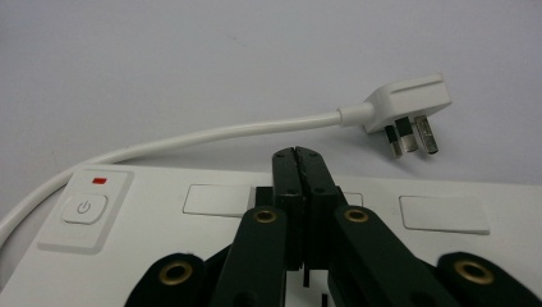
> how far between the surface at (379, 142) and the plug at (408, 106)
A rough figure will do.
about 3 cm
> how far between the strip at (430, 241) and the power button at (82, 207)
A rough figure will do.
about 14 cm
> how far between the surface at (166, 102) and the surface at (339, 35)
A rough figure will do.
about 14 cm
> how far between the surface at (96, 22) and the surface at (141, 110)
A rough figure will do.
about 15 cm
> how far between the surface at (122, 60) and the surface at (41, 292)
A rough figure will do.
about 18 cm
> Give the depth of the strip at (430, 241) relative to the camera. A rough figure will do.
about 10 cm
